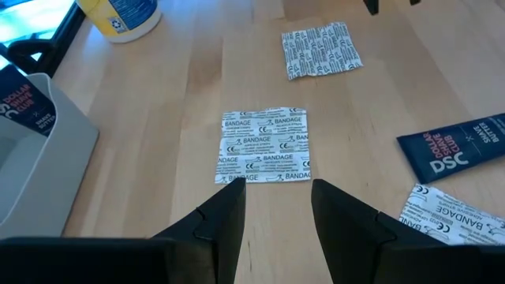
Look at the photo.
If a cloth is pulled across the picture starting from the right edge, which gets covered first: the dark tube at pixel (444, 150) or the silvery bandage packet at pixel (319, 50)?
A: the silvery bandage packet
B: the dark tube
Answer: B
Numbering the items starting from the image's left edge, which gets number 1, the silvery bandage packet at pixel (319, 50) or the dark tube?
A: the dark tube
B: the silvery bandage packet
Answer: B
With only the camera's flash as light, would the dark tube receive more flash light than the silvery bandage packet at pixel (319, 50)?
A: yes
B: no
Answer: A
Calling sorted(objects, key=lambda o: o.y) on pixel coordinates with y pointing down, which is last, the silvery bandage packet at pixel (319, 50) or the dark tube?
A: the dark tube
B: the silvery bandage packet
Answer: A
